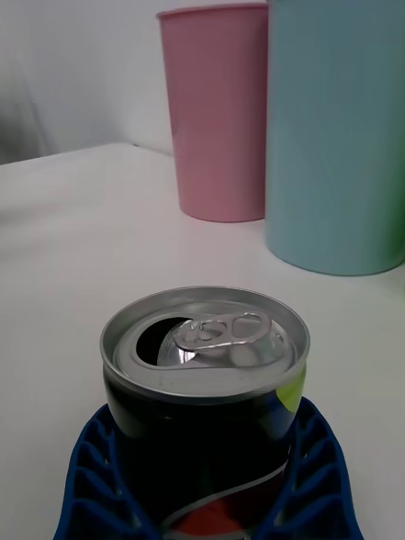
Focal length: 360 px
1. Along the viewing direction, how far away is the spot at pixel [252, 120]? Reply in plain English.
Relative to the camera, the spot at pixel [252, 120] sits at a depth of 38.9 centimeters.
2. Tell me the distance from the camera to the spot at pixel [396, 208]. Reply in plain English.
The depth of the spot at pixel [396, 208] is 30.4 centimeters.
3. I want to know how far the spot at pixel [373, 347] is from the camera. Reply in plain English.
Seen from the camera, the spot at pixel [373, 347] lies at a depth of 25.2 centimeters.
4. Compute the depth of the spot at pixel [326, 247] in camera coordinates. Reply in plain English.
In this image, the depth of the spot at pixel [326, 247] is roughly 32.8 centimeters.
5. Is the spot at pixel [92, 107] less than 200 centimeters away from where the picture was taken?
Yes
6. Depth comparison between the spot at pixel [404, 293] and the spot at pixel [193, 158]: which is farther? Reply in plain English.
Of the spot at pixel [404, 293] and the spot at pixel [193, 158], the one farther from the camera is the spot at pixel [193, 158].
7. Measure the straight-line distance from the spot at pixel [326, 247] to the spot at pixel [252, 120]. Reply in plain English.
The distance separating the spot at pixel [326, 247] and the spot at pixel [252, 120] is roughly 16.3 centimeters.
